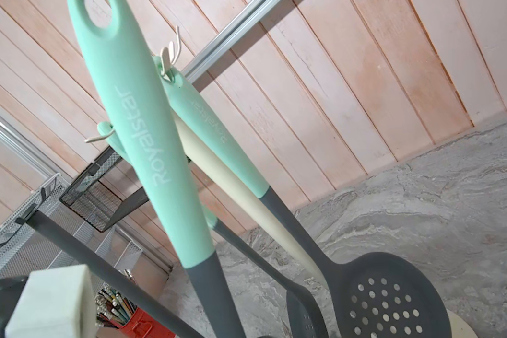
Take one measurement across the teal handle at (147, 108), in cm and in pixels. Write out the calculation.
True size ~ 2.0 cm
Opposite edges: (112, 123), (167, 101)
Size in the image = sqrt((167 - 112)**2 + (123 - 101)**2) = 59 px
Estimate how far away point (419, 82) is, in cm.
55.8
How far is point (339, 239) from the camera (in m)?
0.60
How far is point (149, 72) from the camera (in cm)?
11.0
